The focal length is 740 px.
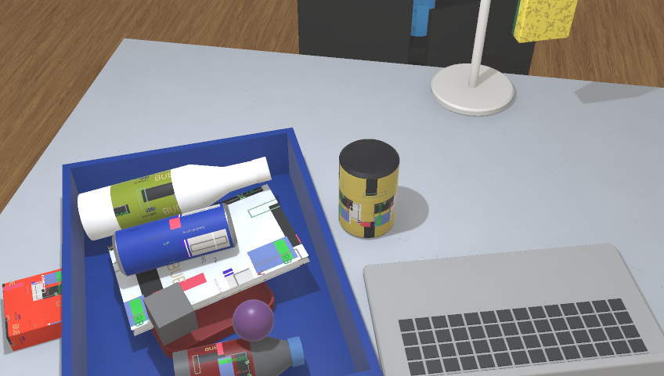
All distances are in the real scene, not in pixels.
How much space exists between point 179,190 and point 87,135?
29.3 centimetres

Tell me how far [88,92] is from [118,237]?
440mm

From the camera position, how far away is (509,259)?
35.65 inches

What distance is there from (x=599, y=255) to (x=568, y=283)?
0.07m

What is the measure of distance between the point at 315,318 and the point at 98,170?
344mm

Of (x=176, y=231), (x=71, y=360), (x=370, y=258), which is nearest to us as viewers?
(x=71, y=360)

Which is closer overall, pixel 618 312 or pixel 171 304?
pixel 171 304

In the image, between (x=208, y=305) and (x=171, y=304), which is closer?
(x=171, y=304)

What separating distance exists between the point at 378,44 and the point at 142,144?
899 mm

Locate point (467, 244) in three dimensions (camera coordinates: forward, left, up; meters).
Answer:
(0.940, -0.172, -0.072)

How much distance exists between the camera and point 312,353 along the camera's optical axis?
0.82m

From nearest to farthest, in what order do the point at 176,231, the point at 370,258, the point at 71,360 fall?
the point at 71,360 < the point at 176,231 < the point at 370,258

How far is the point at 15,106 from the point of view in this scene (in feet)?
8.92

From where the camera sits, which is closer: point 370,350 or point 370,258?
point 370,350

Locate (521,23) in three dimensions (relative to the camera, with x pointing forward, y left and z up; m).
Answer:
(0.954, -0.244, 0.213)

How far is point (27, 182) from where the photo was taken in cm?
102.7

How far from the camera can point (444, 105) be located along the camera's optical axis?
1.15 m

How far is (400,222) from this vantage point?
969mm

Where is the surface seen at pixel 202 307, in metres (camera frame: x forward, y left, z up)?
(0.859, 0.151, -0.139)

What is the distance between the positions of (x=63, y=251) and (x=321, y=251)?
29.5cm

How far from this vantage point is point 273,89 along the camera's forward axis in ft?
3.90

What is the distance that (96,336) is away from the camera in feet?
2.73

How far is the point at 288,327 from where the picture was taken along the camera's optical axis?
0.84m
